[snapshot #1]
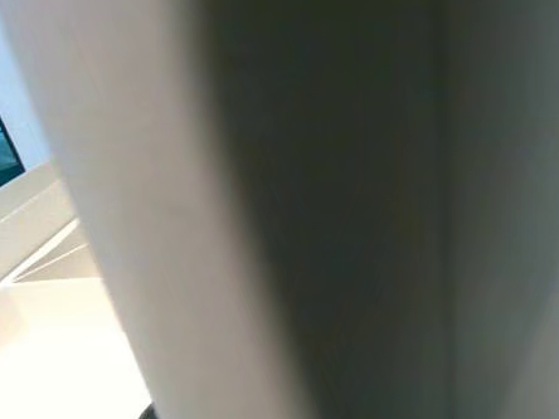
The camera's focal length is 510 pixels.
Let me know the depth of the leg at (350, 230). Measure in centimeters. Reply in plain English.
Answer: About 4.8 cm.
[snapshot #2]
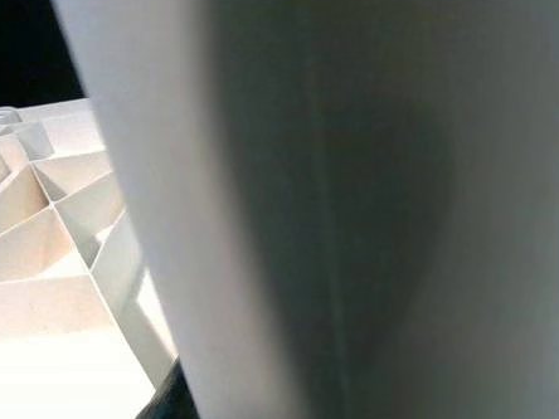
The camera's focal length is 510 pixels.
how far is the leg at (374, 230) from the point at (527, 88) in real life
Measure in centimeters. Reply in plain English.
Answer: Around 1.8 cm.
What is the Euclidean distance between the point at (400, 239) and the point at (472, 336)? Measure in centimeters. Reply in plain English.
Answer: Just about 1.5 cm.
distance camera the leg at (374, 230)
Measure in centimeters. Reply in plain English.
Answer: Roughly 4.7 cm from the viewpoint.
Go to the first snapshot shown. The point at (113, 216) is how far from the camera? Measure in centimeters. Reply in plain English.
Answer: I'd estimate 5.8 cm.
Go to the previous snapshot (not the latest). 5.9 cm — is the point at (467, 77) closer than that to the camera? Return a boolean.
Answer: true
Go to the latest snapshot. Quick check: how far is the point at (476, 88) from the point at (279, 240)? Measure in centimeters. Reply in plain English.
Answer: It comes to 2.2 cm.
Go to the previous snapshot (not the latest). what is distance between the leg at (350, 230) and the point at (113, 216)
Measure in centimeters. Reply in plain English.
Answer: About 2.7 cm, straight-line.
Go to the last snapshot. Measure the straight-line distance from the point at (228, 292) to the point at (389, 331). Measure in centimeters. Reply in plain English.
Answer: About 1.7 cm apart.
